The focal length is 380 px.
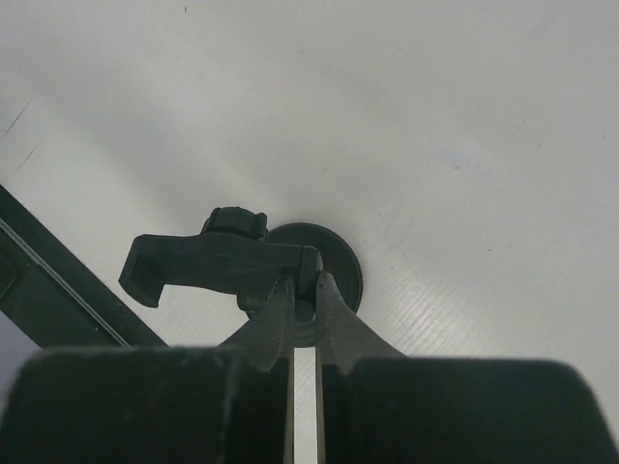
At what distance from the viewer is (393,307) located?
1.101ft

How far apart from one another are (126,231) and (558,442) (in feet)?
1.340

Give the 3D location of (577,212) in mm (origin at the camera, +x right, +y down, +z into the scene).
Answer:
(228, -21, 318)

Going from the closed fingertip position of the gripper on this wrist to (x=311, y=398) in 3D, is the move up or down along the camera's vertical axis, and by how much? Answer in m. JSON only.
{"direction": "down", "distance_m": 0.129}

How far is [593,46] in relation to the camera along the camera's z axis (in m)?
0.326

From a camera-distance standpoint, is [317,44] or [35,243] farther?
[35,243]

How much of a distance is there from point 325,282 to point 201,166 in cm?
27.9

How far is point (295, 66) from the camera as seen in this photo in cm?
36.6

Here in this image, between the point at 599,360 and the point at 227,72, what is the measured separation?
42.2 centimetres

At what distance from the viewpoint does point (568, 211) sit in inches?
12.57

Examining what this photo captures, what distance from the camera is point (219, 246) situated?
0.157 m

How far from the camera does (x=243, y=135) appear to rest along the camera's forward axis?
36.9 cm

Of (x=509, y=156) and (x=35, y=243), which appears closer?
(x=509, y=156)

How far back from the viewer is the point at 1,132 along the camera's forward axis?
0.412m

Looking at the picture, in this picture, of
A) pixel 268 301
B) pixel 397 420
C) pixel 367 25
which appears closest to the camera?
pixel 397 420

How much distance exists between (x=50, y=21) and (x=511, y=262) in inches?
21.06

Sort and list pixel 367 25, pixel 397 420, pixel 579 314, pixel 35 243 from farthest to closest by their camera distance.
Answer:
pixel 35 243, pixel 367 25, pixel 579 314, pixel 397 420

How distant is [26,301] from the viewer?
388mm

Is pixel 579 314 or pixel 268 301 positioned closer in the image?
pixel 268 301

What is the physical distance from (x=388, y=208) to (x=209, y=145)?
18.5 cm

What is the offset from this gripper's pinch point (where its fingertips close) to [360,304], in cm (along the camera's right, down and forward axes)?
(4.6, 4.3, 19.1)

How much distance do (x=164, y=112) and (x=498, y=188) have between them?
1.082 ft

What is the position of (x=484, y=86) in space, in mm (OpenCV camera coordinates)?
(156, -136, 338)

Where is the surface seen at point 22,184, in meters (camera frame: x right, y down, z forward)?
(-0.311, -0.057, 0.404)

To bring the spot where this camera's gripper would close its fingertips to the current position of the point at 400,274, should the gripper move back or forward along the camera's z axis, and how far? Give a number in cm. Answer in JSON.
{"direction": "forward", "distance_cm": 18.8}

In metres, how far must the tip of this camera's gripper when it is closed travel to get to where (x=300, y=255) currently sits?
0.011

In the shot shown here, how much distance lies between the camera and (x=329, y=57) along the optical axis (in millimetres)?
362
